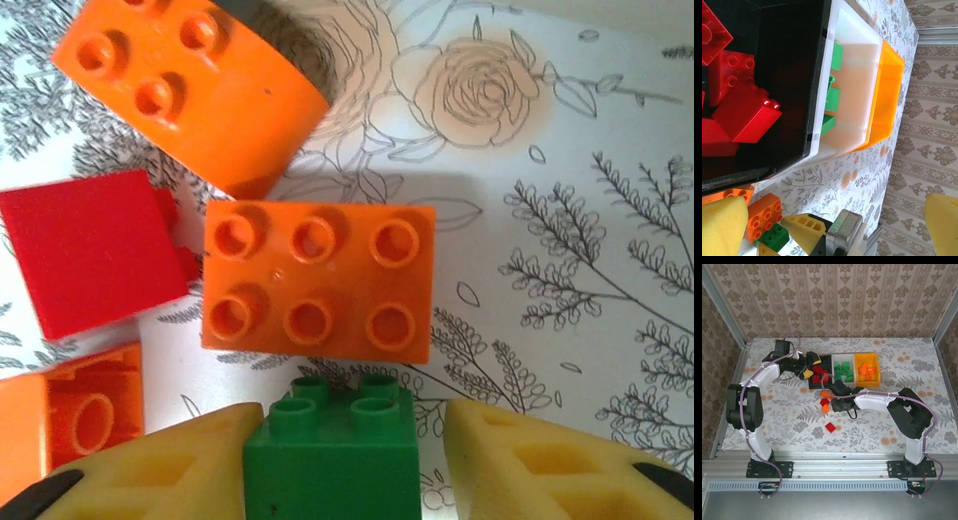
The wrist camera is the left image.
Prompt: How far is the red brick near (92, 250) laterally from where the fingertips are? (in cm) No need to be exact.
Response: 6 cm left

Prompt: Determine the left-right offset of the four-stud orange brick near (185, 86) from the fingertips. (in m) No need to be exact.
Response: 0.04 m left

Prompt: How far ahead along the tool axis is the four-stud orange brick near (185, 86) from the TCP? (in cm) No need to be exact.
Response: 3 cm

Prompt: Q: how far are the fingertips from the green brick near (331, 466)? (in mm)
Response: 21 mm

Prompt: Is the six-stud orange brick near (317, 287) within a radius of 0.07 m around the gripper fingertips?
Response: Yes

